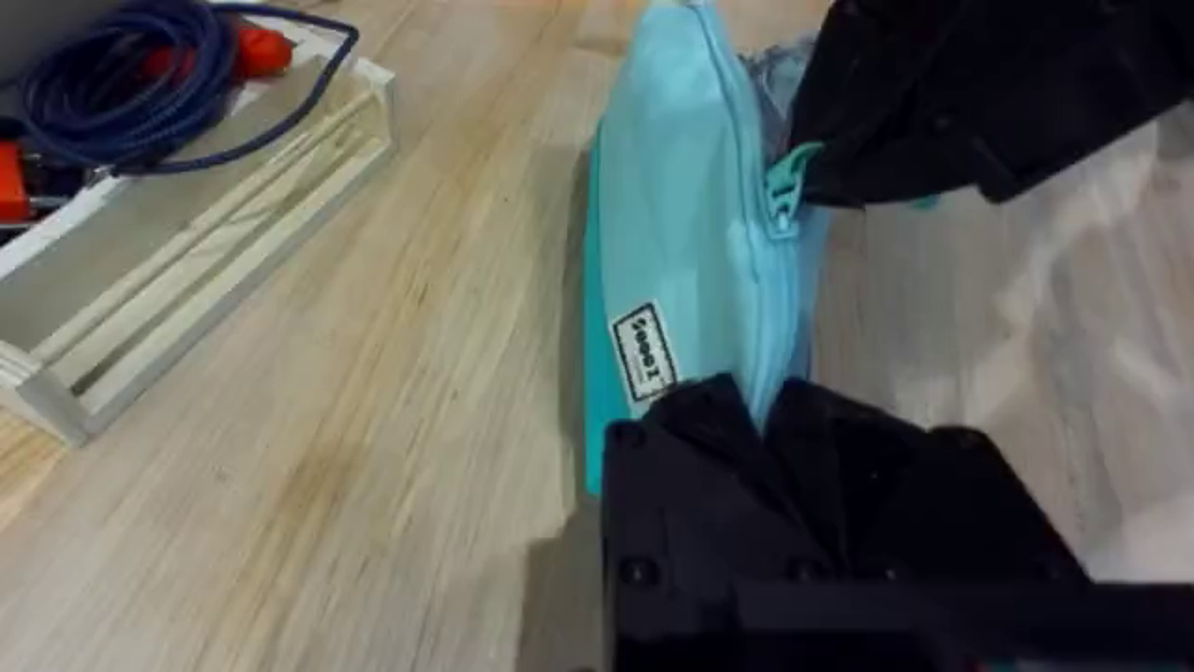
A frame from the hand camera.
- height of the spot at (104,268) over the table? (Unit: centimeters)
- 2.0 cm
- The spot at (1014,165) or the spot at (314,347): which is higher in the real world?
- the spot at (1014,165)
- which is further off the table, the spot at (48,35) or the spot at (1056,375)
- the spot at (48,35)
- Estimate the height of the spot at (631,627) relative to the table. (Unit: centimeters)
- 14.8 cm
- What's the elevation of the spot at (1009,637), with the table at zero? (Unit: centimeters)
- 16.7 cm
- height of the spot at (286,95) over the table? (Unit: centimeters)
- 3.8 cm
